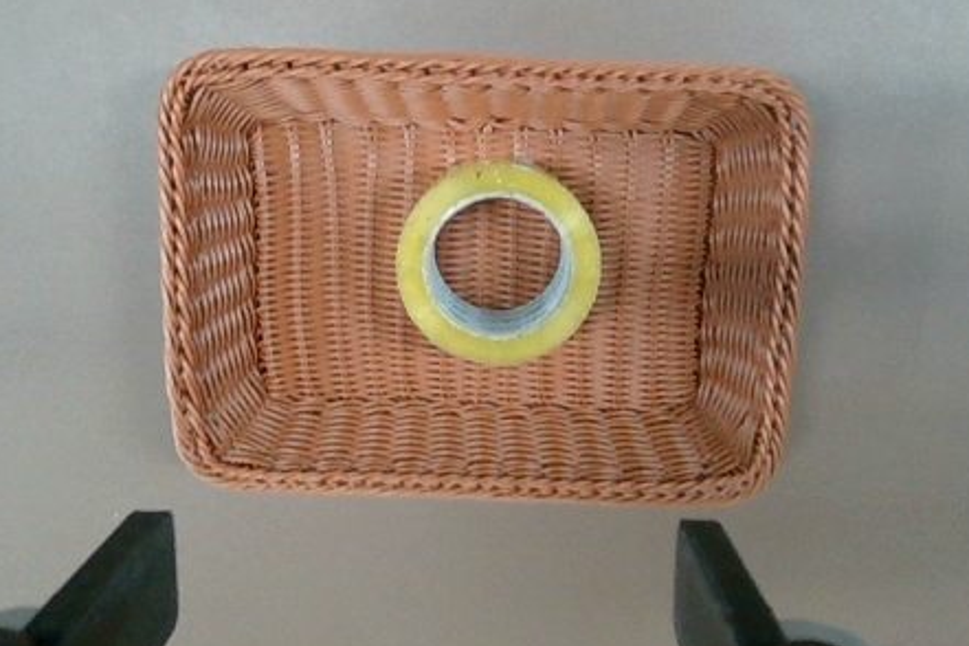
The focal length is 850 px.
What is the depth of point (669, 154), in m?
0.508
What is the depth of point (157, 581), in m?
0.143
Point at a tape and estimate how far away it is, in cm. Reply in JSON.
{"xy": [482, 335], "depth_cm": 47.8}
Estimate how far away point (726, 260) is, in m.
0.506
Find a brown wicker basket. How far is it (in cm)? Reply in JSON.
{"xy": [302, 157], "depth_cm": 50.8}
